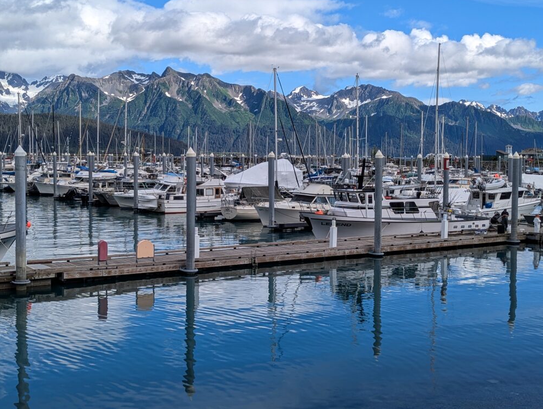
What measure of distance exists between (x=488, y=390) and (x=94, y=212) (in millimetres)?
47343

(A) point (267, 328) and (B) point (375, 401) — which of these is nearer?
(B) point (375, 401)

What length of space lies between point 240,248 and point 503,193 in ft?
77.7

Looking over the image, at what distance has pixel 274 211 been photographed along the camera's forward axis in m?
46.4

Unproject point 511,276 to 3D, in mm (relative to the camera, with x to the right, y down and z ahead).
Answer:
(10615, 3194, 29446)

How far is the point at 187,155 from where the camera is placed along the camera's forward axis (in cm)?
2580

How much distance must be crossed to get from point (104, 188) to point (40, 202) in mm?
6617

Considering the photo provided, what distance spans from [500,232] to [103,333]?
2619cm

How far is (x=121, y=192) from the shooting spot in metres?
63.4

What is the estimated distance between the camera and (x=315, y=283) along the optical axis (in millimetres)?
26941

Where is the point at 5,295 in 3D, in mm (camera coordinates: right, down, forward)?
(-9195, 3141, 22974)

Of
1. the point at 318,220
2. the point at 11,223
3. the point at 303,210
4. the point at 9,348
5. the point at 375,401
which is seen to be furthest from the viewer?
the point at 303,210

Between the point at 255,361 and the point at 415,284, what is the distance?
39.9 ft

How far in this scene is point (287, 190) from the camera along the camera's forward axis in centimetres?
5801

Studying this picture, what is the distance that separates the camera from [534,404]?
14041mm

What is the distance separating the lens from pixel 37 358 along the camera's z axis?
16924 mm

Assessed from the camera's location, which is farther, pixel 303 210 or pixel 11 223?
pixel 303 210

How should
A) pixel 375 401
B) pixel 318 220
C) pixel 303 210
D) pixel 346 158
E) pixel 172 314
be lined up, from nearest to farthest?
pixel 375 401
pixel 172 314
pixel 318 220
pixel 303 210
pixel 346 158

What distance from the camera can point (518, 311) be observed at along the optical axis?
2270 cm

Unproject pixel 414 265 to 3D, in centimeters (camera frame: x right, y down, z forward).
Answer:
(670, 286, 3129)

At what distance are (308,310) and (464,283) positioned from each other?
8.49 m

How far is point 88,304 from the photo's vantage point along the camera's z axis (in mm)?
22517

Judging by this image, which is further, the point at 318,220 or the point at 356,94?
the point at 356,94
